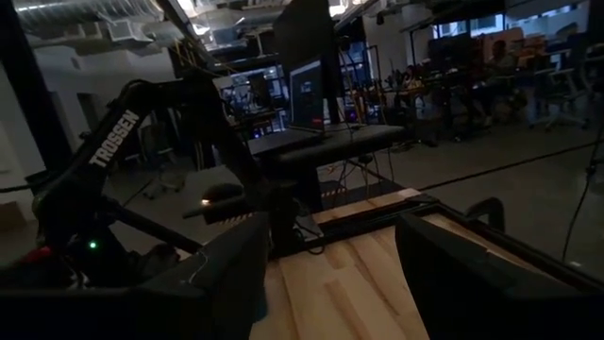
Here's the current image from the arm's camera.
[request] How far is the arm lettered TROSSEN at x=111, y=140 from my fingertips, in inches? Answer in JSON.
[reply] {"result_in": 16.3}
